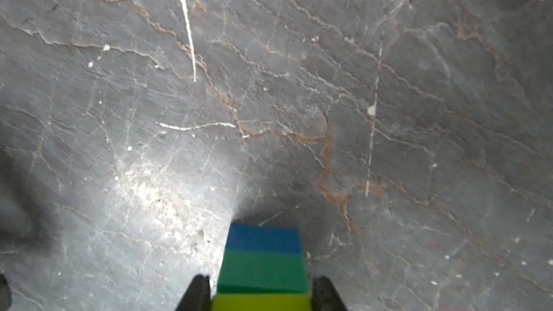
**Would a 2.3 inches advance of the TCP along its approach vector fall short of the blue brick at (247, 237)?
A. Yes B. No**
B.

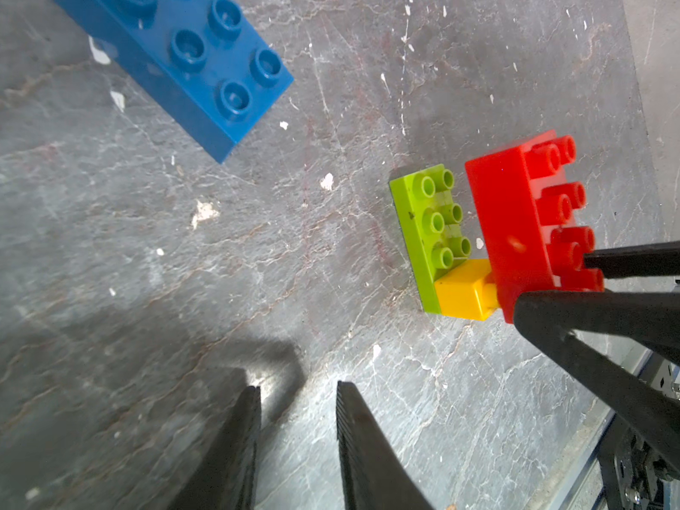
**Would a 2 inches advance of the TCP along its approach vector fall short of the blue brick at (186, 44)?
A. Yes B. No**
B.

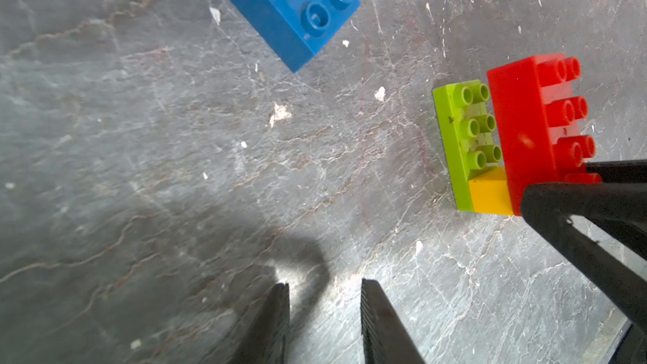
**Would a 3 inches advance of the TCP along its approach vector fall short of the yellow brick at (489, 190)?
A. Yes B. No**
B.

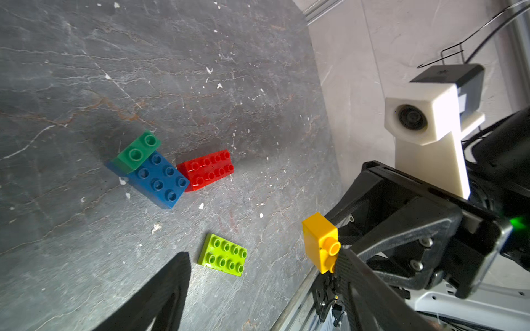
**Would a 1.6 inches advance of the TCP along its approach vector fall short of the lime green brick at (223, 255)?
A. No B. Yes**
B.

